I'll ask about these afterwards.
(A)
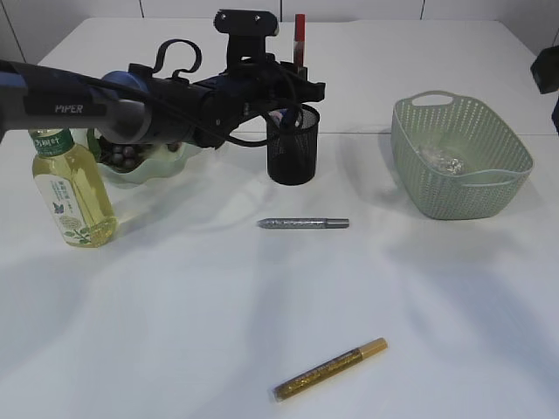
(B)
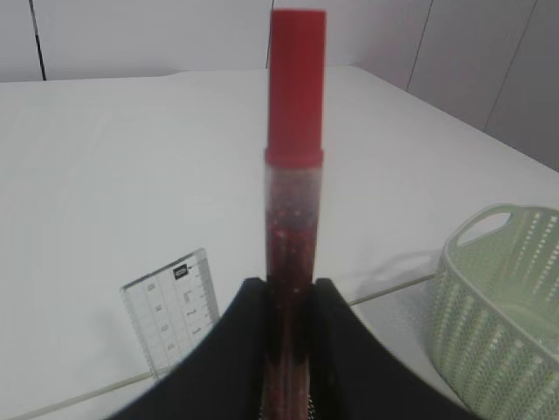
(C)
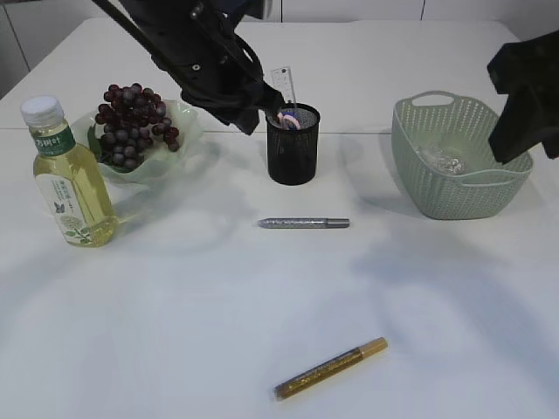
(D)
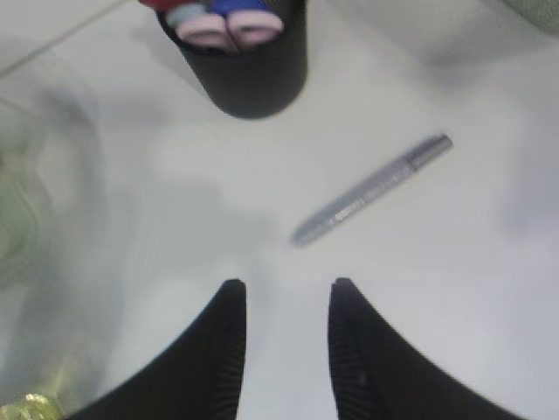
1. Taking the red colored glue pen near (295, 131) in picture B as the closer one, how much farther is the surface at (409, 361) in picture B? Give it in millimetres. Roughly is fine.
I'd say 223 millimeters.
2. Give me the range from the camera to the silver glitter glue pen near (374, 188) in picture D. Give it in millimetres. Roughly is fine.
Around 301 millimeters.
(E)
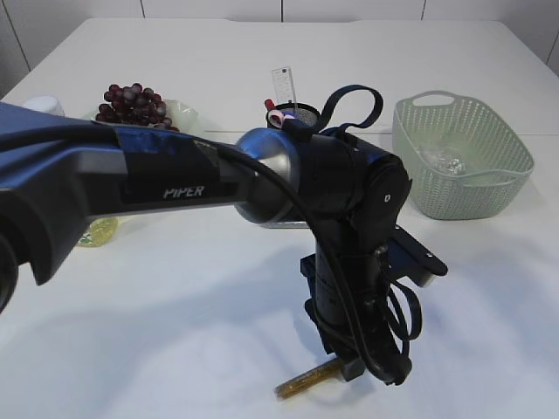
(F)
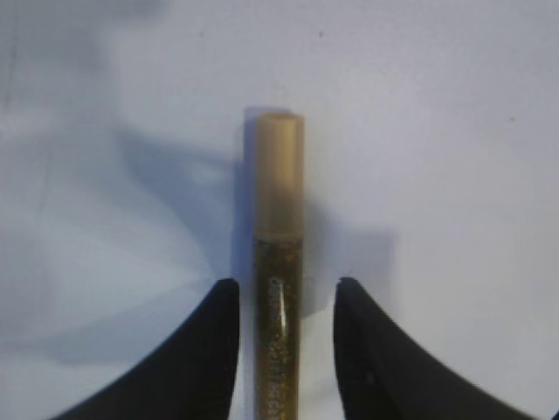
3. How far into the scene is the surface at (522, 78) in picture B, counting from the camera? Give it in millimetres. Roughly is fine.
The surface at (522, 78) in picture B sits about 1113 millimeters away.
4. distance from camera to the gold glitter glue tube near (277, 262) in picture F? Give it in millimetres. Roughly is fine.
The depth is 111 millimeters.
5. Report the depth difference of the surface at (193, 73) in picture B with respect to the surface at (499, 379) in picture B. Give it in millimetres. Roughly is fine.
Estimated 535 millimeters.
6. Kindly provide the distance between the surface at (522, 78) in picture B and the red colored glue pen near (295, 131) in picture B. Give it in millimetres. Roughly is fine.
1227 millimeters or so.
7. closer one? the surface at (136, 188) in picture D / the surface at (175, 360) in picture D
The surface at (175, 360) in picture D is nearer the lens.
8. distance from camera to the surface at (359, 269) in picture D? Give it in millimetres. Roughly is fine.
It's roughly 295 millimeters from the lens.
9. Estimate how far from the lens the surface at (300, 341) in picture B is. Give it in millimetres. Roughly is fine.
Its depth is about 110 millimeters.
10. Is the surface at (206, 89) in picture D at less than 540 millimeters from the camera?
yes
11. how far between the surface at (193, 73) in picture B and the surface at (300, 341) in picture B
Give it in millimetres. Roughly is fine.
It comes to 751 millimeters.
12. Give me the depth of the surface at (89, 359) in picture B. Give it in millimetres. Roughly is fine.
Maybe 289 millimeters.
